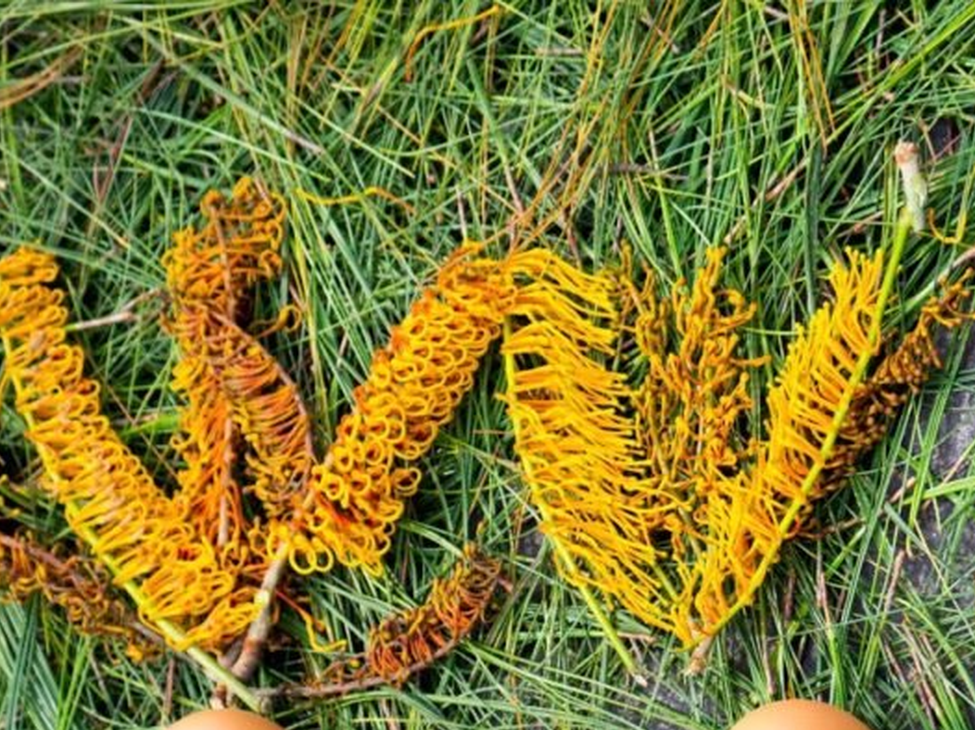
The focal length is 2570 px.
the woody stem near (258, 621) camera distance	30 inches.
